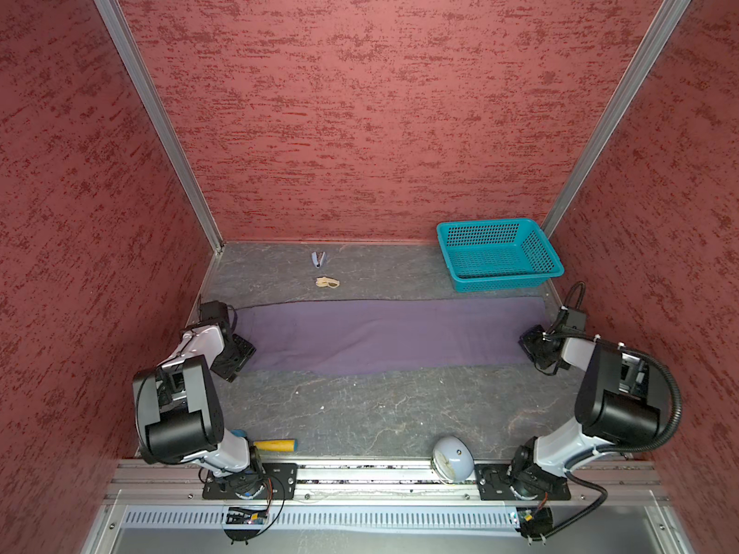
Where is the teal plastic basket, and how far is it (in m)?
(498, 253), 1.214 m
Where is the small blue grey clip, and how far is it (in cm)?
(317, 257), 117.1 cm
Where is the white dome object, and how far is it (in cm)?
(451, 456), 71.6 cm
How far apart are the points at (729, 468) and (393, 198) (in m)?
0.974
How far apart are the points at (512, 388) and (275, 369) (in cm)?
64.5
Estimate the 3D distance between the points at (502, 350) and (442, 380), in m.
0.205
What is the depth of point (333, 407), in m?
0.866
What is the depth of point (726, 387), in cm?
62.5
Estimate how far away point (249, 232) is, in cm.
123.7
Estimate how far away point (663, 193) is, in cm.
75.8
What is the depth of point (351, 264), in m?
1.180
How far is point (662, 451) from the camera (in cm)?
75.9
